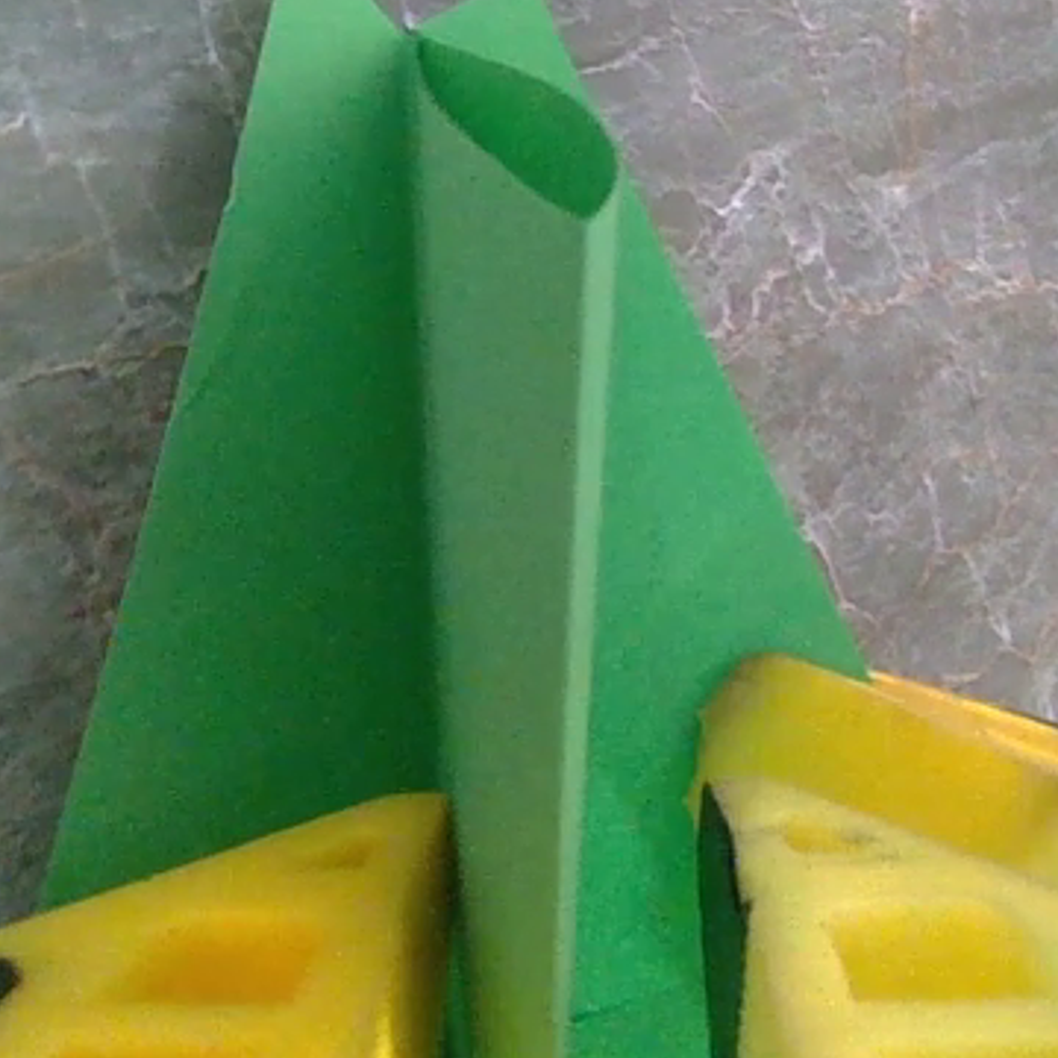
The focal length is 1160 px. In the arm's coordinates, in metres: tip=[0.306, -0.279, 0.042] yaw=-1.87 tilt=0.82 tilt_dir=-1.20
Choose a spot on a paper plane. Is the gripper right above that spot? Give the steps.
Paper plane: pixel (312, 530)
Spot straight below the gripper: (392, 764)
Error right in the image ~ -0.015 m
Error up in the image ~ 0.025 m
Image right, in the arm's axes = (cos(yaw), sin(yaw)) = (cos(-1.87), sin(-1.87)) = (-0.295, -0.956)
Image up, in the arm's axes = (-sin(yaw), cos(yaw)) = (0.956, -0.295)
Move = error right * image right + error up * image up = -0.015 * (-0.295, -0.956) + 0.025 * (0.956, -0.295) = (0.028, 0.007) m
Target = tip + move = (0.306, -0.279) + (0.028, 0.007) = (0.334, -0.272) m
Length of the move = sqrt(0.028**2 + 0.007**2) = 0.029 m
Lined up (within 0.02 m)? 0.029 >= 0.02, so no
